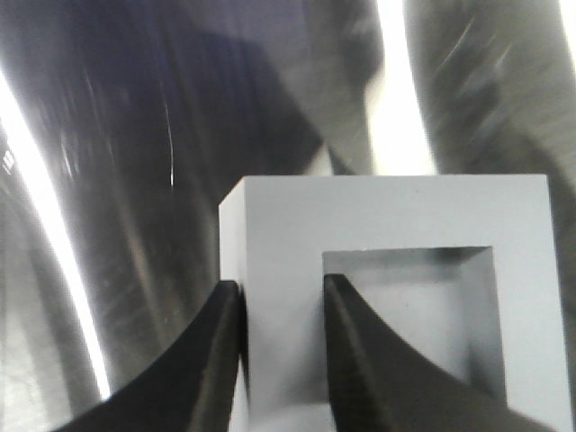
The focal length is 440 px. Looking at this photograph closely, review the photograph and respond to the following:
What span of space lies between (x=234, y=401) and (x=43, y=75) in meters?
0.179

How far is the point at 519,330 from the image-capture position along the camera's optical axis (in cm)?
12.6

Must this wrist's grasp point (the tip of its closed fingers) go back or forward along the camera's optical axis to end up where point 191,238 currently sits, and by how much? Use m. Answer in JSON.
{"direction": "forward", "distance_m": 0.094}

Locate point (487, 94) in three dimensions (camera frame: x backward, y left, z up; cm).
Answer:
(-25.5, -11.9, 5.9)

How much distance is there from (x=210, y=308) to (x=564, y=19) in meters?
0.292

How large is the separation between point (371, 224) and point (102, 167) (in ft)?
0.470

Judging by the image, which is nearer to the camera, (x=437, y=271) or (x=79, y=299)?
(x=437, y=271)

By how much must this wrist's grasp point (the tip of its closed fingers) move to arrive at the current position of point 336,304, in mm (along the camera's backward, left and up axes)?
(18, -13, 5)

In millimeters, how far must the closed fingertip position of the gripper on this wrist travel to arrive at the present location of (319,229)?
24

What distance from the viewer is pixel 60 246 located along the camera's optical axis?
0.203 meters

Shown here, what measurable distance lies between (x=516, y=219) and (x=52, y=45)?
0.708 ft

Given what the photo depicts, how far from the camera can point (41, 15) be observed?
0.220 metres

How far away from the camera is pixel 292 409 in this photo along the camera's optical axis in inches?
4.39

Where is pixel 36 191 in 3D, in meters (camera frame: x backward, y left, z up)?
(-0.206, 0.111, 0.003)

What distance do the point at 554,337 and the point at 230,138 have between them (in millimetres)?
158

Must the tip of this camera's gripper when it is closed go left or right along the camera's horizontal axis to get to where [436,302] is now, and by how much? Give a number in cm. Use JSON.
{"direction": "right", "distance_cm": 4.8}

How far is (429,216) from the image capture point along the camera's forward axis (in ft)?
0.415

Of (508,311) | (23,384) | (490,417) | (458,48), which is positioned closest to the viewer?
(490,417)

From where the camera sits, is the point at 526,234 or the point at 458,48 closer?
the point at 526,234

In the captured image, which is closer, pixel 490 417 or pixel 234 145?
pixel 490 417

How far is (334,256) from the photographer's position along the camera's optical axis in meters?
0.130

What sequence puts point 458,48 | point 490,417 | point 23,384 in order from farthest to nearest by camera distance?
point 458,48, point 23,384, point 490,417

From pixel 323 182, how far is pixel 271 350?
0.046 metres

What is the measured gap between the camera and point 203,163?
221 millimetres

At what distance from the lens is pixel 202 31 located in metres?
0.233

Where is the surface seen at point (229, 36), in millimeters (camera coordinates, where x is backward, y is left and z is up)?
(-235, 25, 85)

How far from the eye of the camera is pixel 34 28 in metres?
0.219
